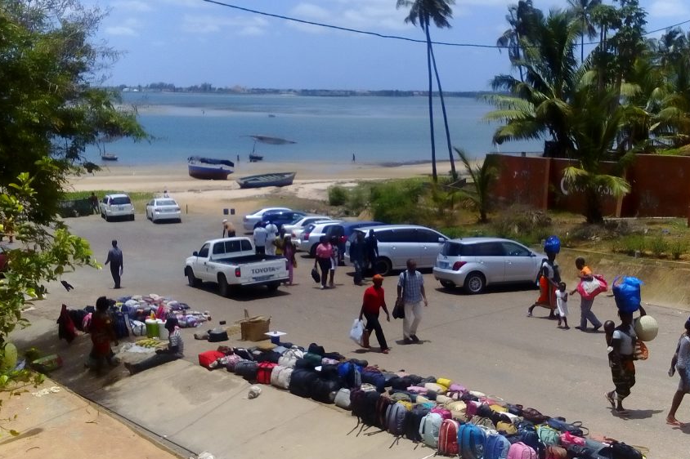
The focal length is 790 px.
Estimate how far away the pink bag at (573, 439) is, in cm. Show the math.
Opposite edges: (559, 439), (584, 438)
Actual span: about 27.4 cm
Span in the image = sqrt((584 - 559)^2 + (439 - 438)^2) = 25 px
Distance = focal length * actual span / span in the image = 790 * 27.4 / 25 = 865.8 cm
